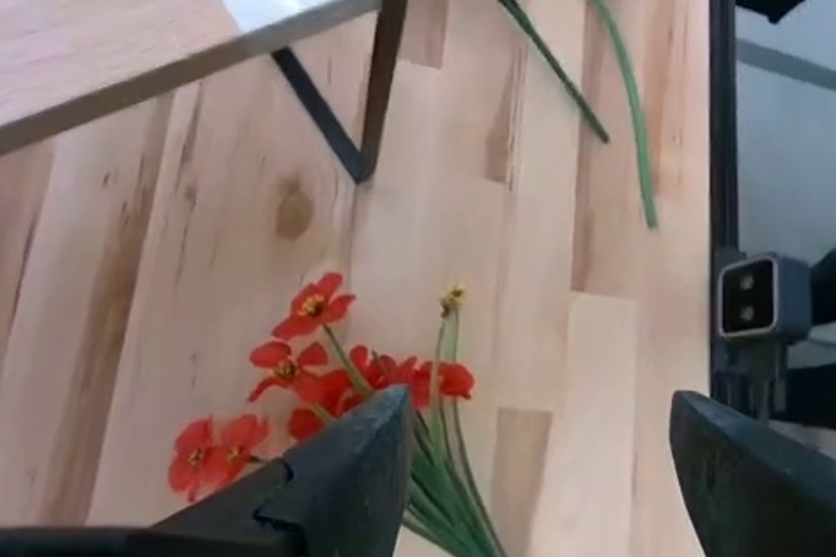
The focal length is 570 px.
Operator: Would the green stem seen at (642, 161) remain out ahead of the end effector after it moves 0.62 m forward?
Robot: No
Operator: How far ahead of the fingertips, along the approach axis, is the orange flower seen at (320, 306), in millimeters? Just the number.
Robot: 128
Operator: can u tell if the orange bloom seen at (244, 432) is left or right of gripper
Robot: left
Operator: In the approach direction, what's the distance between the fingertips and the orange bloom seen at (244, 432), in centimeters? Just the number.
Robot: 11.2
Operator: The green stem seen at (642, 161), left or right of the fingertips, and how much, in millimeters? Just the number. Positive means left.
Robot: -80
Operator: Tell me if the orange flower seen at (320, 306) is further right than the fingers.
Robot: No
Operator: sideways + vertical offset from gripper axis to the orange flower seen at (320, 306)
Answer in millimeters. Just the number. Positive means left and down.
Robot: 84, 21
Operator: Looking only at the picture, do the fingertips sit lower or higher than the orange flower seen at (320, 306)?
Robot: Lower
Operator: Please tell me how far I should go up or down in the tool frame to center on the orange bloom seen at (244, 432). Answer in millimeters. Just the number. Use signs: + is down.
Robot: 71
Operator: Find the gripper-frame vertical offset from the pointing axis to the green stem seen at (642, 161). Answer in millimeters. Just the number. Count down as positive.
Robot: -26
